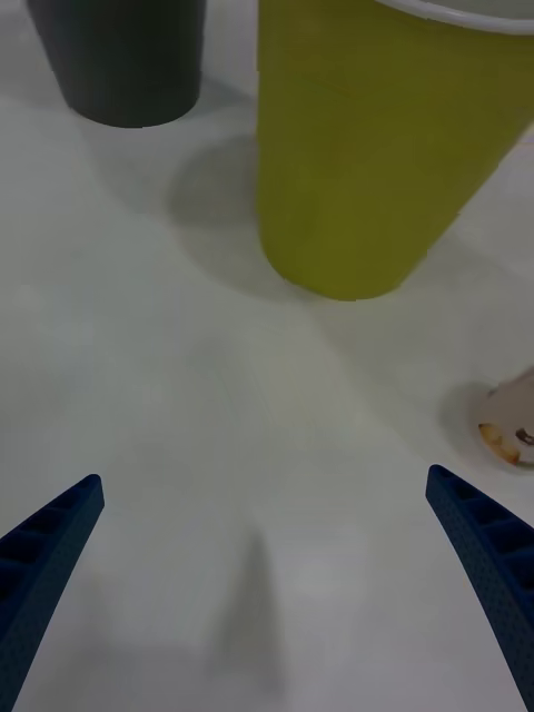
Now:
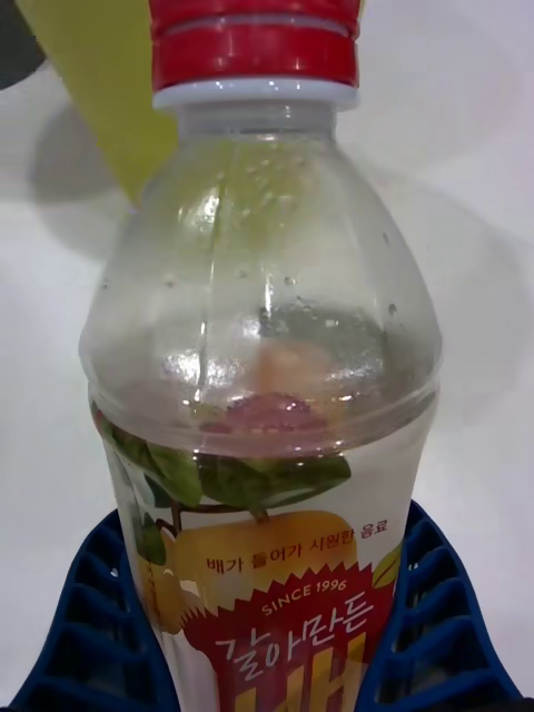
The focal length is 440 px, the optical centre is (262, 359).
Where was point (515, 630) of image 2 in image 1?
out of view
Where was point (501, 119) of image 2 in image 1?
out of view
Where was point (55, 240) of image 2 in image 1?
[185, 255]
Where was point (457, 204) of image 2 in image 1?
out of view
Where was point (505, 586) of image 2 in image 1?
out of view
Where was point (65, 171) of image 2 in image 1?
[199, 199]
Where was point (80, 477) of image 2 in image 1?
[193, 475]
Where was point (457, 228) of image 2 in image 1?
out of view
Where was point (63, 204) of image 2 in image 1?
[196, 226]
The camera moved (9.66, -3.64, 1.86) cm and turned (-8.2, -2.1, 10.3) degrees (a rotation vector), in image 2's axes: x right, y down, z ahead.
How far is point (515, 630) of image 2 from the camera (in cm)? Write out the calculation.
Match in image 1: out of view, so can't triangulate
Depth ≈ 26.0 cm
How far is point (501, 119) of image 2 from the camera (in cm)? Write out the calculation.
Match in image 1: out of view, so can't triangulate
Depth ≈ 40.5 cm
